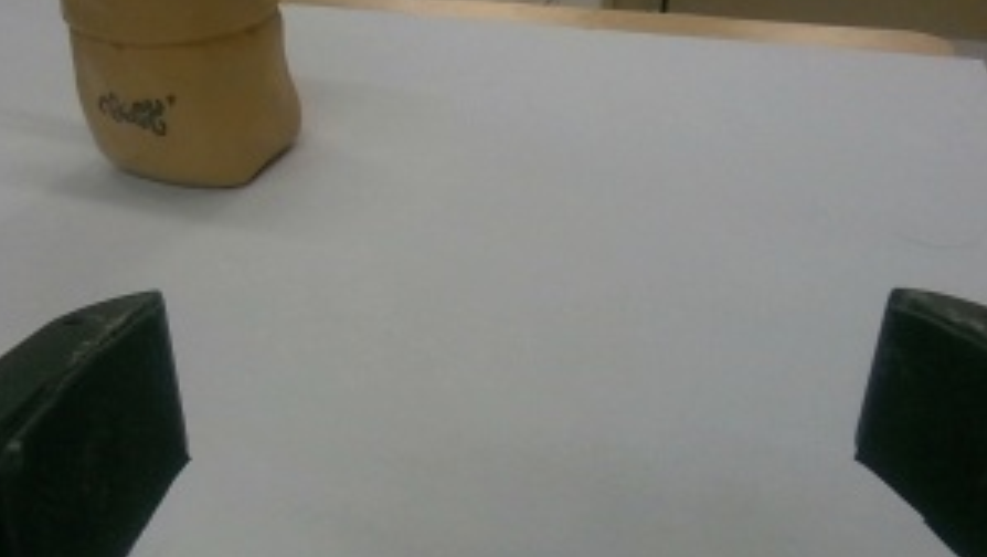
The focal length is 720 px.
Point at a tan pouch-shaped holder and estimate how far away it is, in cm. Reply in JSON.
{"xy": [190, 101], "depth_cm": 26.3}
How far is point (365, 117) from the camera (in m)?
0.335
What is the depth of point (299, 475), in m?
0.179
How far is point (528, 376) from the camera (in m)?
0.201
